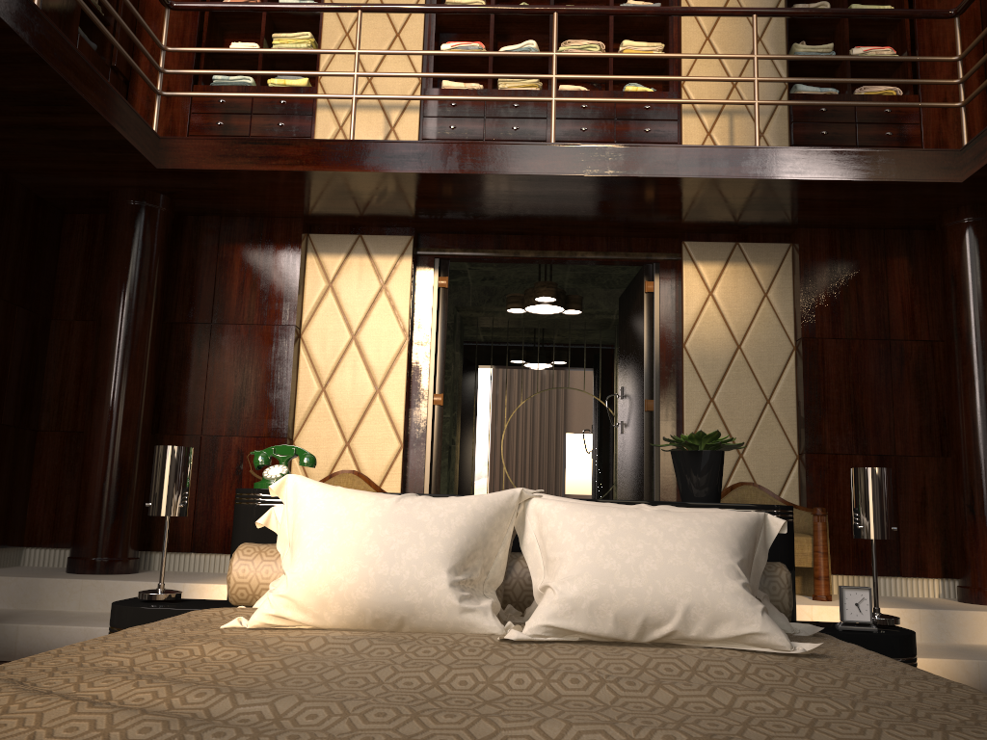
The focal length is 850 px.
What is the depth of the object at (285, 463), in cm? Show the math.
Edges: (252, 470), (312, 454)
Actual size ≈ 18.0 cm
Size in pixels = sqrt((312 - 252)^2 + (470 - 454)^2) = 62 px
Depth = focal length * actual size / size in pixels = 850 * 18.0 / 62 = 246.8 cm
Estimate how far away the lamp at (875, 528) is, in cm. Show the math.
Edges: (871, 467), (880, 626)
Actual size ≈ 40.7 cm
Size in pixels = sqrt((880 - 871)^2 + (626 - 467)^2) = 159 px
Depth = focal length * actual size / size in pixels = 850 * 40.7 / 159 = 217.6 cm
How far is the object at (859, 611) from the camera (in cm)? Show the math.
Edges: (856, 587), (856, 631)
Actual size ≈ 10.5 cm
Size in pixels = 631 - 587 = 44 px
Depth = focal length * actual size / size in pixels = 850 * 10.5 / 44 = 202.8 cm
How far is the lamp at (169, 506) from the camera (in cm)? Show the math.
Edges: (172, 444), (158, 602)
Actual size ≈ 40.8 cm
Size in pixels = sqrt((172 - 158)^2 + (602 - 444)^2) = 159 px
Depth = focal length * actual size / size in pixels = 850 * 40.8 / 159 = 218.1 cm
